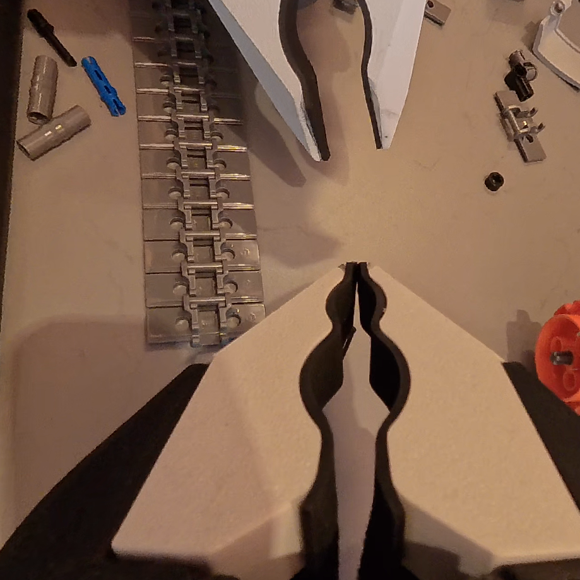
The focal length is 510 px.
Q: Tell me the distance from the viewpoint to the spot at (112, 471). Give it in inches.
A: 3.0 inches
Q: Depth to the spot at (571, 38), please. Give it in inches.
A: 10.3 inches
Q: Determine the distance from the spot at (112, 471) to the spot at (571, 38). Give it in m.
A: 0.303 meters
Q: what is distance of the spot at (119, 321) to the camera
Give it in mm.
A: 173 millimeters
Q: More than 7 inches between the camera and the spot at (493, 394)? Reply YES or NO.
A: NO
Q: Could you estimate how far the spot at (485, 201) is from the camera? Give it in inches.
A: 8.5 inches
